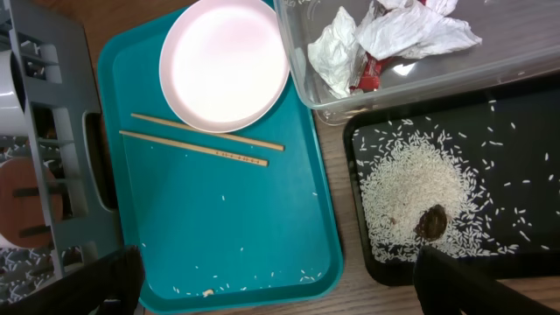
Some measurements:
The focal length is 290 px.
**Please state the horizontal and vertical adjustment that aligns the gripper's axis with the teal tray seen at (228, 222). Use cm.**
6.8 centimeters left, then 17.1 centimeters down

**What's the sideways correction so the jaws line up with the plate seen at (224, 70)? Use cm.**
7.6 centimeters left

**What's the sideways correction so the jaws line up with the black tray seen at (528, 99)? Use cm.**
26.6 centimeters right

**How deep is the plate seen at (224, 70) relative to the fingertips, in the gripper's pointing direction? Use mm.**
333 millimeters

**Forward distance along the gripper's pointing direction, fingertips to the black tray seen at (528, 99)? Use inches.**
9.0 inches

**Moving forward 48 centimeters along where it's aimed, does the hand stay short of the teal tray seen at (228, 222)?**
no

